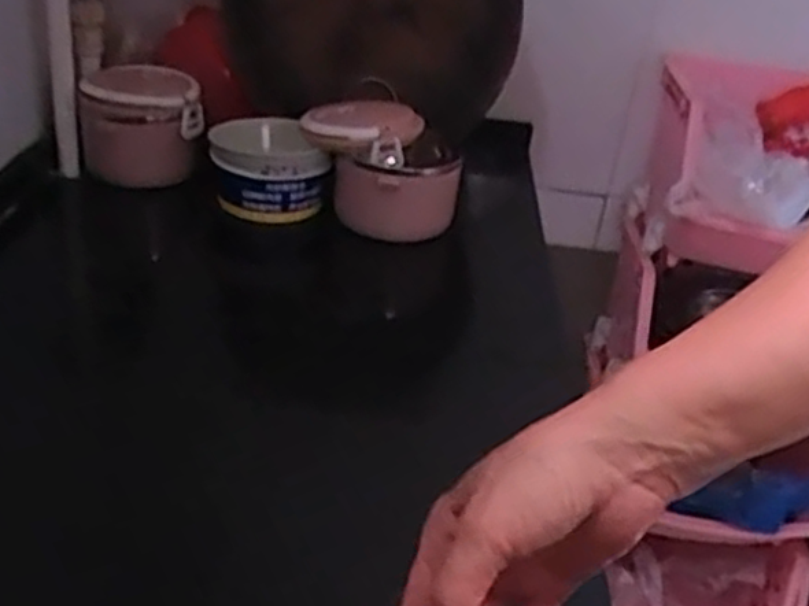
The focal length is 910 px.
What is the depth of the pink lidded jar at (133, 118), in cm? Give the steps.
Edges: (80, 126), (204, 126)
True size ~ 15.3 cm
Size in pixels = 204 - 80 = 124 px
Depth = focal length * true size / size in pixels = 910 * 15.3 / 124 = 112.3 cm
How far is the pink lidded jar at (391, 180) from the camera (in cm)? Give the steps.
Edges: (301, 118), (450, 226)
True size ~ 21.4 cm
Size in pixels = sqrt((450 - 301)**2 + (226 - 118)**2) = 184 px
Depth = focal length * true size / size in pixels = 910 * 21.4 / 184 = 105.8 cm
